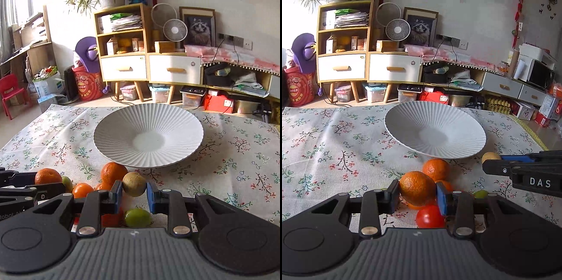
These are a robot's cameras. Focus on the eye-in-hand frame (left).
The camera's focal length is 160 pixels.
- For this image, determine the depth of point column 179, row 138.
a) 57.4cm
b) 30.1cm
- b
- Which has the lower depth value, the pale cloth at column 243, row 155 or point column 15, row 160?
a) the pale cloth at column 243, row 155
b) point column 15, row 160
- a
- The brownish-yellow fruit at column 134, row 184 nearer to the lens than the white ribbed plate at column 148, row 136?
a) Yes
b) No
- a
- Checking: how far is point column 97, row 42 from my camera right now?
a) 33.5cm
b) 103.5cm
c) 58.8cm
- b
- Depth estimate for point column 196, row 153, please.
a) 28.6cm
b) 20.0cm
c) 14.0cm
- a
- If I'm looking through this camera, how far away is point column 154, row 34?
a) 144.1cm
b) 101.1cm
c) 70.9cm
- b
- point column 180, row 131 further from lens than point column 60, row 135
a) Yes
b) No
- b
